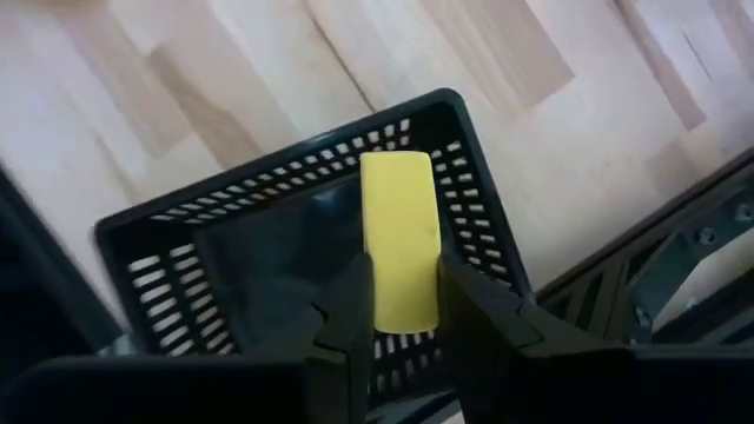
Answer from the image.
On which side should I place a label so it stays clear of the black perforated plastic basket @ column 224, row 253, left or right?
right
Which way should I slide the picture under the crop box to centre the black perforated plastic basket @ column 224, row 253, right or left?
right
